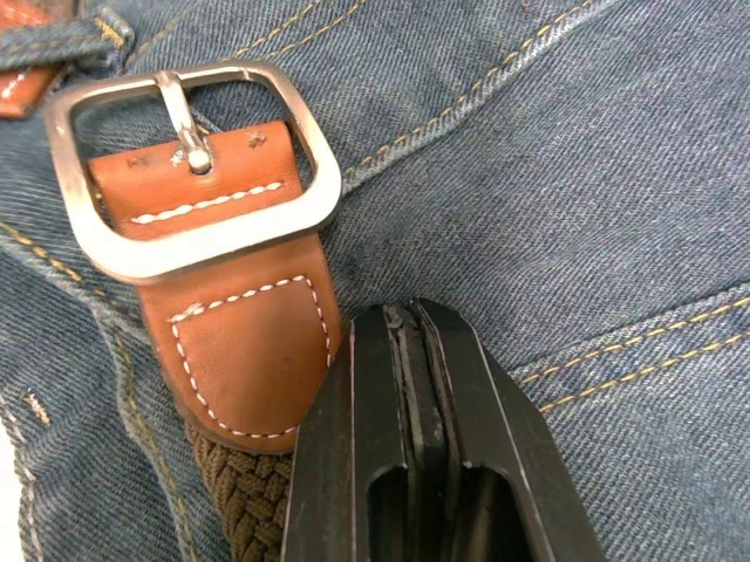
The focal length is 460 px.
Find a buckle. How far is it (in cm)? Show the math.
Location: (138, 262)
Edges: (64, 200), (314, 120)
Size in pixels = √((314 − 64)² + (200 − 120)²) = 262 px
True size ≈ 4.9 cm
Depth = focal length × true size ÷ size in pixels = 460 × 4.9 ÷ 262 = 8.6 cm
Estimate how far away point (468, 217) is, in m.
0.098
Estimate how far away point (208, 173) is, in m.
0.091
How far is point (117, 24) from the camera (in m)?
0.109
